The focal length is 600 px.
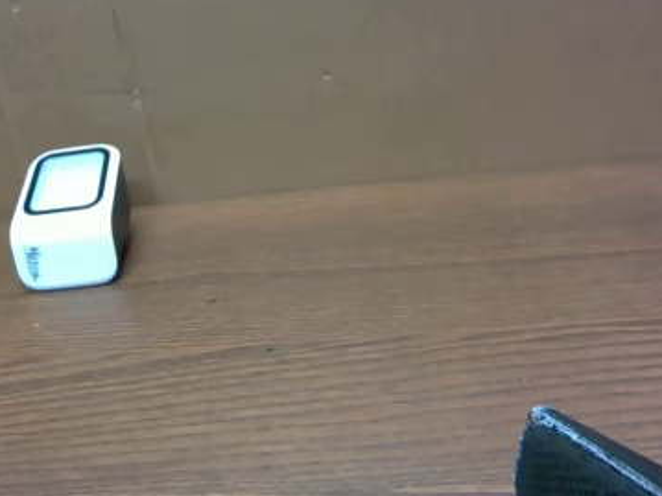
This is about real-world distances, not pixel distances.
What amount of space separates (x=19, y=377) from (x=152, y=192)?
288 mm

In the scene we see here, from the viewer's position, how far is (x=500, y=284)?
0.461m

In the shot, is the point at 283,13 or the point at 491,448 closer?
the point at 491,448

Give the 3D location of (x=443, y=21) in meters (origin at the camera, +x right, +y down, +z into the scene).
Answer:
(0.102, -0.210, 0.569)

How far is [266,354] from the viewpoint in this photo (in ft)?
1.326

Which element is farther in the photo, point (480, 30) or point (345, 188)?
point (345, 188)

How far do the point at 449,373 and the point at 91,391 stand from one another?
8.93 inches

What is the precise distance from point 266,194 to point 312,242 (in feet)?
0.418

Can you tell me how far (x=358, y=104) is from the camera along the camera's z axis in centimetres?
60.2

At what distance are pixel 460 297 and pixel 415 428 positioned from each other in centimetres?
13.1

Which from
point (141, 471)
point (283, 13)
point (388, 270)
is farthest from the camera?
point (283, 13)

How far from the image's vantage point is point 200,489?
31.0cm

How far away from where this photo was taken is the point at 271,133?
0.612 meters

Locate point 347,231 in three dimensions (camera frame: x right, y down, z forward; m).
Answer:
(0.013, -0.015, 0.553)

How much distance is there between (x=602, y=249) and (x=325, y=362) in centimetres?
24.2

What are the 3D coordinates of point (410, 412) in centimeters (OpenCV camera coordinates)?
(4.3, 9.2, 35.5)

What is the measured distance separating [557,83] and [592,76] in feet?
0.101

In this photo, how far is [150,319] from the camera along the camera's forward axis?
445 millimetres

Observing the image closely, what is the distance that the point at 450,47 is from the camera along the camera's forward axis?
0.580 metres

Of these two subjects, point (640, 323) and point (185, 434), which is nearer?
point (185, 434)

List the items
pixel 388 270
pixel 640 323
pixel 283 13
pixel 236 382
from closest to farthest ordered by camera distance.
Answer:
pixel 236 382 → pixel 640 323 → pixel 388 270 → pixel 283 13

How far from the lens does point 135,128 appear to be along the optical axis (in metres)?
0.601

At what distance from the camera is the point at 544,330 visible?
413 mm
